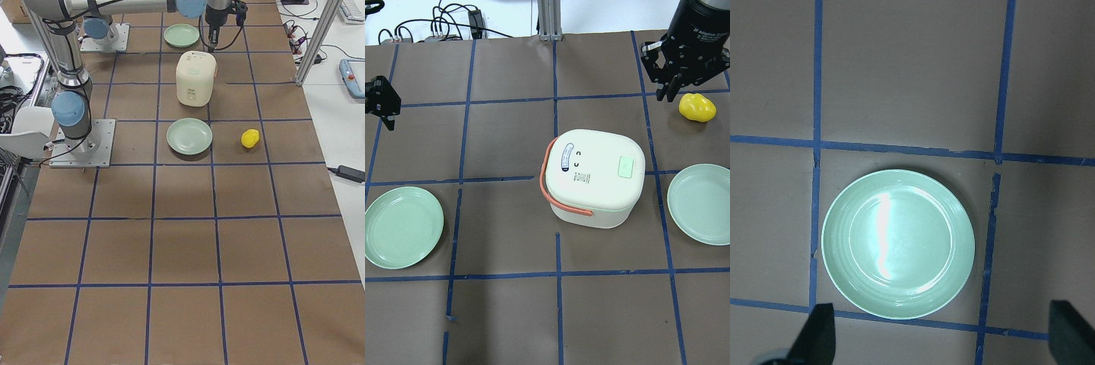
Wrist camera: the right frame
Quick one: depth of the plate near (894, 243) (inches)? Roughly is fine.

approx. 19 in

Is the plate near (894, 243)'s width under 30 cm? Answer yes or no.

yes

